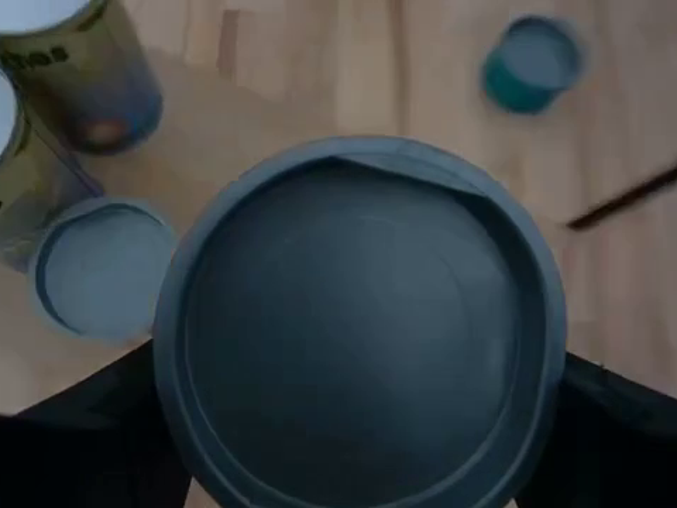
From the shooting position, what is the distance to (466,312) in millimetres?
76

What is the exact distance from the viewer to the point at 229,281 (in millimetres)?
73

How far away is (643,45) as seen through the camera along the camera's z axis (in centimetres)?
39.9

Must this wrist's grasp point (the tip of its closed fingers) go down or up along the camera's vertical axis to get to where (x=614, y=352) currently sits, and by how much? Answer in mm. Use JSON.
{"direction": "down", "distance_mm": 45}

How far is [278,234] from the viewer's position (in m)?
0.074

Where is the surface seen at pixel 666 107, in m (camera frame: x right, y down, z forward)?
(0.263, -0.117, 0.383)

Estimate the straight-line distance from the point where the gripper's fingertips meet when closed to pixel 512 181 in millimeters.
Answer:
272

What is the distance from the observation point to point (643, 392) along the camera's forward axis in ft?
0.233

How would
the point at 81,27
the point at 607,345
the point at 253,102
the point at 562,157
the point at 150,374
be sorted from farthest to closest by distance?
1. the point at 562,157
2. the point at 607,345
3. the point at 253,102
4. the point at 81,27
5. the point at 150,374

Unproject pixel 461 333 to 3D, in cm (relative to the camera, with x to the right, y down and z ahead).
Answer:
(2.0, 1.3, 7.6)

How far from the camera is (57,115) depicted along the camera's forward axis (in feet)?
0.697

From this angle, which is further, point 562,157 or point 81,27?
point 562,157

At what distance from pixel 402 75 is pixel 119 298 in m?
0.272

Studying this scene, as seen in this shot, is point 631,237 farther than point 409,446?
Yes

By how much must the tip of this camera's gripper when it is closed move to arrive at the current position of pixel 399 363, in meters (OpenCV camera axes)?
(0.007, -0.002, -0.034)

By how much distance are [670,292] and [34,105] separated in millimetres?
408

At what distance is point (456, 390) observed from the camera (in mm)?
76

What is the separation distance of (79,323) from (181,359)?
5.43 inches

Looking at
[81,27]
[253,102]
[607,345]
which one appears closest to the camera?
[81,27]

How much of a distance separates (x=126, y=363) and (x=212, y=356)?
15 mm

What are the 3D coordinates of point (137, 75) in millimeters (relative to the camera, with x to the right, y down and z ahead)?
(-103, -92, 228)

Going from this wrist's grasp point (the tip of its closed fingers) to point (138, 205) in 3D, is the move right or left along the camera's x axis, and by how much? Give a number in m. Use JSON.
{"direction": "left", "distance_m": 0.089}

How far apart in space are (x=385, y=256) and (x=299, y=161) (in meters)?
0.021

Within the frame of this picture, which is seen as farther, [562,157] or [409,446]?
[562,157]

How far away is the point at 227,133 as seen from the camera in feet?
0.896

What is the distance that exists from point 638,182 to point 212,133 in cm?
31.3

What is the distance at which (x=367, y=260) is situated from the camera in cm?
7.5
